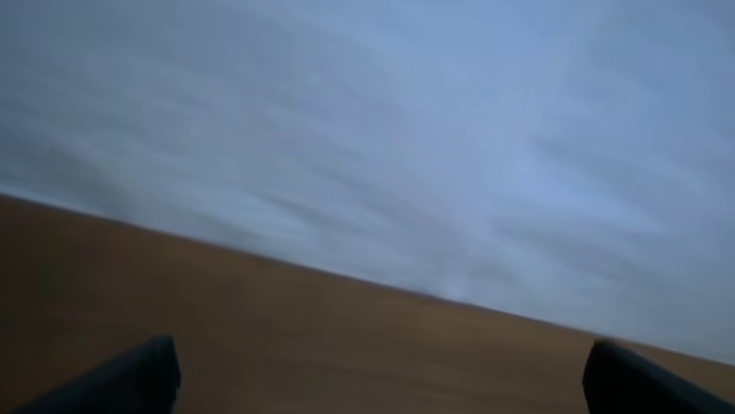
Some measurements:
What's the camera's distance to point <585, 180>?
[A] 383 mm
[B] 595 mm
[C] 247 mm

[B] 595 mm

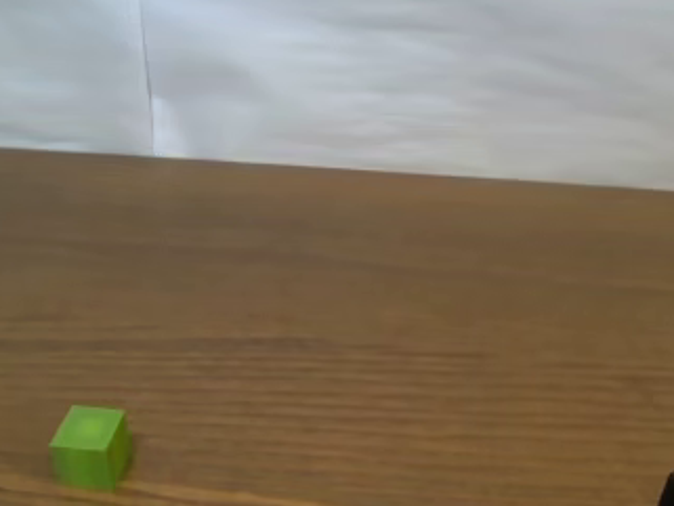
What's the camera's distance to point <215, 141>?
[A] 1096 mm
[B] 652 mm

[B] 652 mm

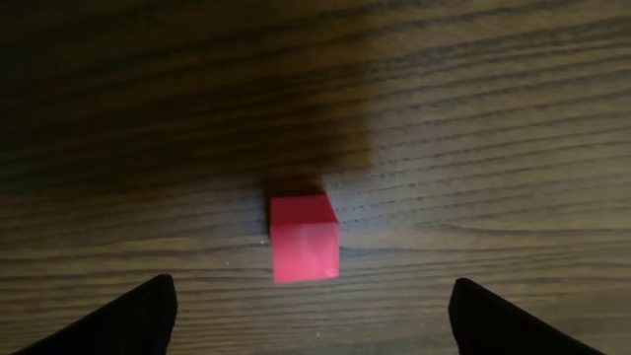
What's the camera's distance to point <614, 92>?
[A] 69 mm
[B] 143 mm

[B] 143 mm

